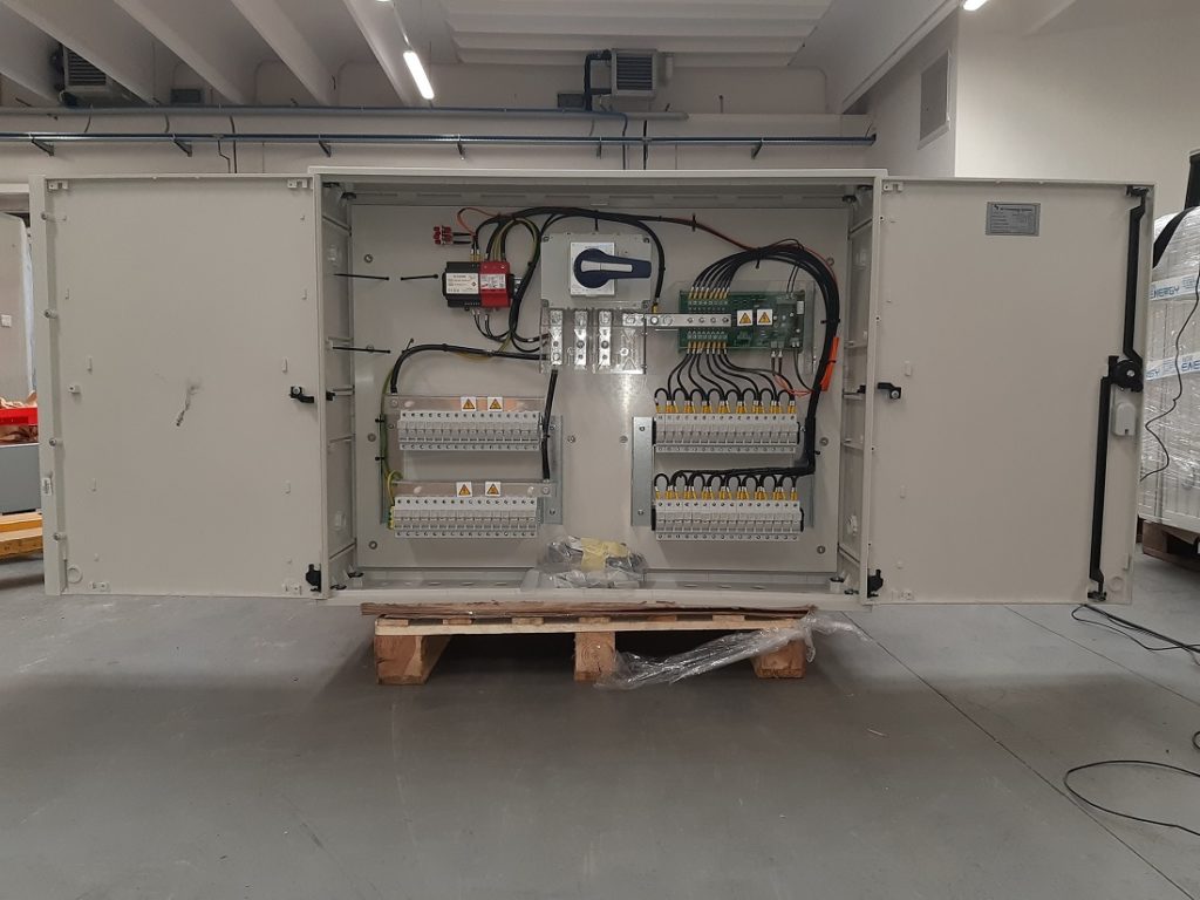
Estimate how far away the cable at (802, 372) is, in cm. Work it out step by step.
Edges: (803, 349), (803, 394)
True size ≈ 8.9 cm
Size in the image = 394 - 349 = 45 px
Focal length ≈ 940 px
Distance = focal length × true size / size in the image = 940 × 8.9 / 45 = 185.9 cm
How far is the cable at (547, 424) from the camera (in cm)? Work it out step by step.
Edges: (552, 369), (543, 479)
True size ≈ 22.5 cm
Size in the image = √((552 - 543)² + (479 - 369)²) = 110 px
Distance = focal length × true size / size in the image = 940 × 22.5 / 110 = 192.3 cm
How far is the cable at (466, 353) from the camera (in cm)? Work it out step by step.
Edges: (387, 389), (540, 354)
True size ≈ 31.7 cm
Size in the image = √((540 - 387)² + (389 - 354)²) = 157 px
Distance = focal length × true size / size in the image = 940 × 31.7 / 157 = 189.8 cm
